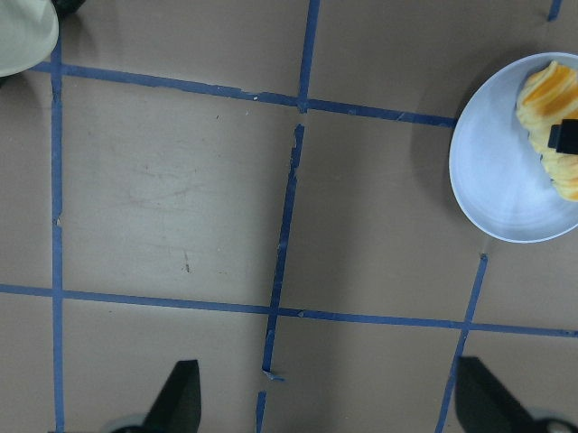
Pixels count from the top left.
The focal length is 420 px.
whats closer to the camera the spot at column 563, row 272 or the spot at column 153, row 151
[A] the spot at column 153, row 151
[B] the spot at column 563, row 272
Answer: A
Which is the closer of the two, the spot at column 450, row 229 or the spot at column 285, row 67?
[A] the spot at column 285, row 67
[B] the spot at column 450, row 229
Answer: A
How far do you reckon the spot at column 450, row 229 is from the spot at column 285, row 67?
[A] 16.4 centimetres
[B] 6.6 centimetres
[C] 25.9 centimetres
[D] 10.4 centimetres
Answer: C
Distance of the spot at column 527, row 418 relative to the spot at column 211, row 319?
[A] 41.5 centimetres
[B] 71.4 centimetres
[C] 14.0 centimetres
[D] 24.2 centimetres
Answer: A
What distance is the spot at column 527, row 418 from the camera at?
[A] 11.1 centimetres
[B] 6.0 centimetres
[C] 3.3 centimetres
[D] 1.8 centimetres
Answer: A
What's the camera depth reading for the spot at column 211, row 319?
[A] 15.9 centimetres
[B] 27.9 centimetres
[C] 48.9 centimetres
[D] 85.9 centimetres
Answer: C
Tell me the distance from the viewpoint to the spot at column 468, row 201.
[A] 79.1 centimetres
[B] 15.3 centimetres
[C] 26.5 centimetres
[D] 45.8 centimetres
Answer: D
